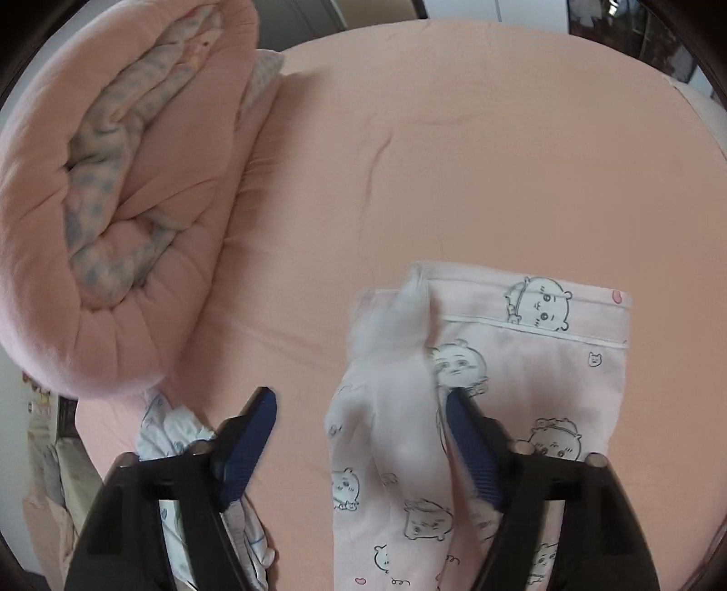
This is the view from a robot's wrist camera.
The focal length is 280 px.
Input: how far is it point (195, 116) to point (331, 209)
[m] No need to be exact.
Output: Just about 0.21 m.
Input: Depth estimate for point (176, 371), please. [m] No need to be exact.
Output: 0.29 m or so.
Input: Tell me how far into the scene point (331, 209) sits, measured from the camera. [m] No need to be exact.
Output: About 0.28 m.
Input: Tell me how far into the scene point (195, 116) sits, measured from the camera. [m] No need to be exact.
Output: 0.22 m.
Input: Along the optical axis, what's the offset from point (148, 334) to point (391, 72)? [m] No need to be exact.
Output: It's 0.14 m deeper.
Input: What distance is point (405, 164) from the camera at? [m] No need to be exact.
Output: Maybe 0.26 m.
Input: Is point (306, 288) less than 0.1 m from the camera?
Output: No.
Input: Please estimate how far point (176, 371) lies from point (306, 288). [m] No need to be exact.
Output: Straight line: 0.21 m.
